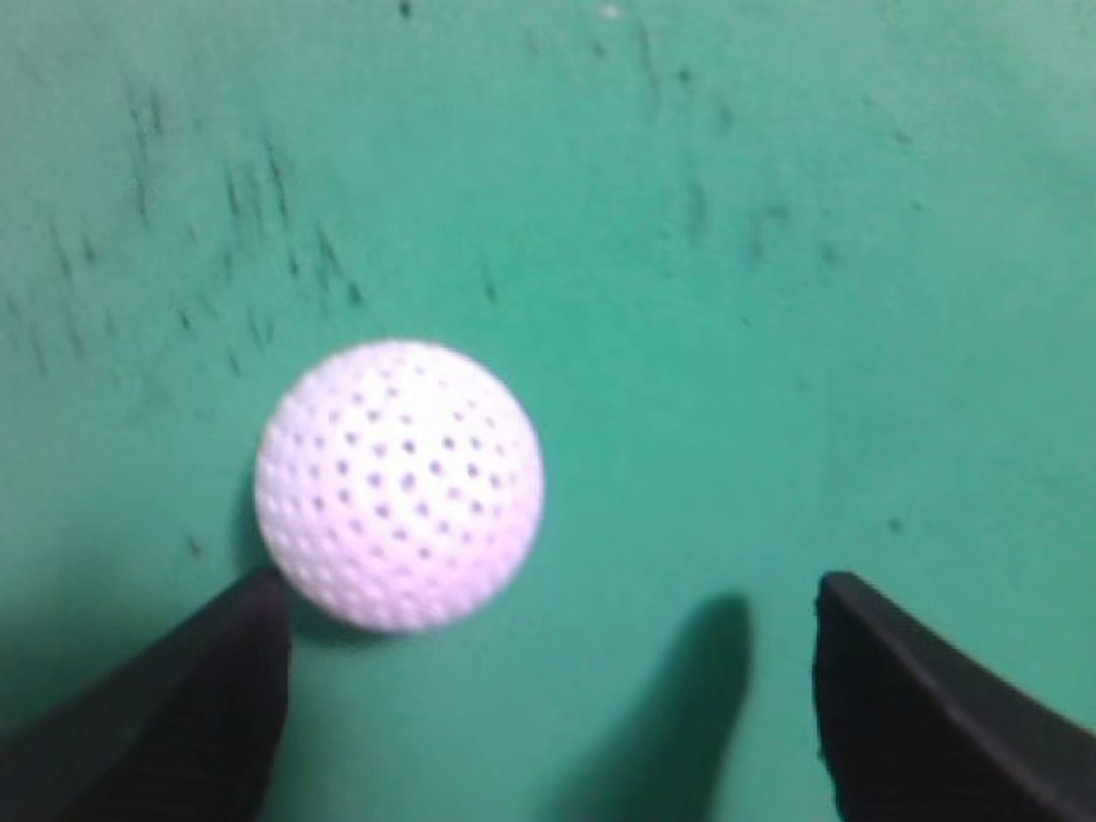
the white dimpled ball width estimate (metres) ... 0.04
